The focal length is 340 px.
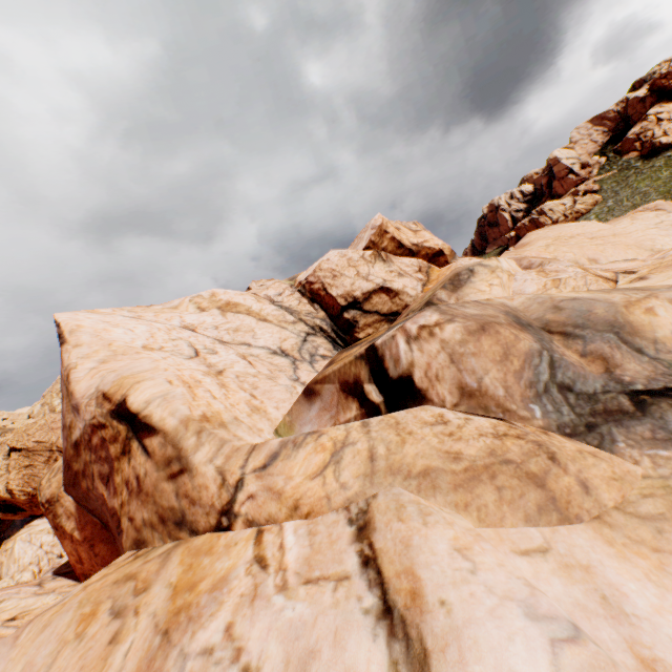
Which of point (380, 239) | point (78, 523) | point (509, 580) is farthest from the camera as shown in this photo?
point (380, 239)

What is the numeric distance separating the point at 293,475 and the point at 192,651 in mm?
2936

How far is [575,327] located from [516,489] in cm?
515

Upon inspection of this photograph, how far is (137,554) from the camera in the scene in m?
7.58

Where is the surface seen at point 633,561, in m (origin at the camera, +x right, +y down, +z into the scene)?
(4.43, 3.35, 5.00)

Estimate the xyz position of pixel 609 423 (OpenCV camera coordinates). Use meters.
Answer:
(5.67, 1.82, 6.97)

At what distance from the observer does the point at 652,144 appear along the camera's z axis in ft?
190

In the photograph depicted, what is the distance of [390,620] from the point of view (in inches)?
152

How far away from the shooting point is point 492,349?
814cm

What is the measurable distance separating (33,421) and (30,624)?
65299mm

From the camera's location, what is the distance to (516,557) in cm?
529

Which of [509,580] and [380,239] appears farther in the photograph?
[380,239]

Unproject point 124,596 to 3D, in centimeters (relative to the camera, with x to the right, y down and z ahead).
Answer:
(-372, 459, 591)

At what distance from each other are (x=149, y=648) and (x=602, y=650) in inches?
223

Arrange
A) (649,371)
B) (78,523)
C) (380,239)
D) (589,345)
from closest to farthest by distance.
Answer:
(649,371) → (589,345) → (78,523) → (380,239)

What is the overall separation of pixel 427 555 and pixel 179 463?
5567mm

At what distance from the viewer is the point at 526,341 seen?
317 inches

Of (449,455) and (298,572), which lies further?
(449,455)

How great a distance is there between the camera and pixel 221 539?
664 cm

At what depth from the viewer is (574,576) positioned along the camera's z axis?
4887mm

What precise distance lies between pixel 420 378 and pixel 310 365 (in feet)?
32.4

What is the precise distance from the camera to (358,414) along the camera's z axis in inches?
336
